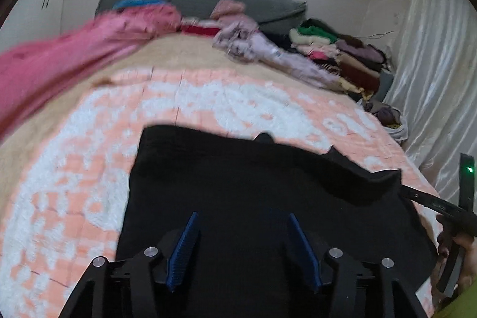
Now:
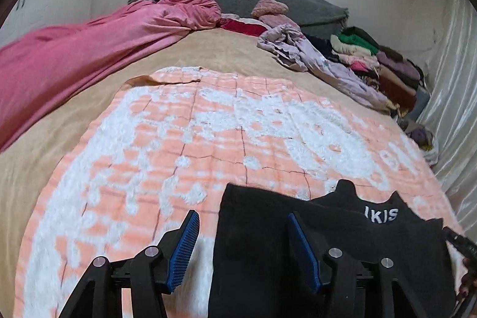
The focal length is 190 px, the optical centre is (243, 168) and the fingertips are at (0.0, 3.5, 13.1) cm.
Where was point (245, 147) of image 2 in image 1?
[177, 119]
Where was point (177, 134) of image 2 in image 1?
[126, 116]
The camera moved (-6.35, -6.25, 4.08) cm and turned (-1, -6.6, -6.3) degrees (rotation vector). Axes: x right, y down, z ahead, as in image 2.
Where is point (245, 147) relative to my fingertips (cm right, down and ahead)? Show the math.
Same point in image 1: (177, 119)
Lens distortion: too large to triangulate
Estimated depth ≈ 24.6 cm
Right of the camera = (x - centre x) × depth / focal length = (245 - 243) × 24.6 / 190 = 0.3 cm
Down from the camera = (y - centre y) × depth / focal length = (147 - 168) × 24.6 / 190 = -2.7 cm
Offset = (right, down, depth) - fingertips = (0.3, -2.7, 24.6) - (0.0, 3.5, 13.1) = (0.3, -6.2, 11.5) cm
Between the fingers? no
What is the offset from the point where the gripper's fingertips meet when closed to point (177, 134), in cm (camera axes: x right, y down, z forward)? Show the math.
Same point in image 1: (126, 116)
Lens distortion: too large to triangulate
Estimated depth ≈ 23.3 cm
Right of the camera ≈ -8.7 cm
Down from the camera ≈ -4.4 cm
Offset = (right, down, depth) - fingertips = (-8.7, -4.4, 23.3) - (0.0, 3.5, 13.1) = (-8.7, -7.9, 10.2) cm
Between the fingers? no
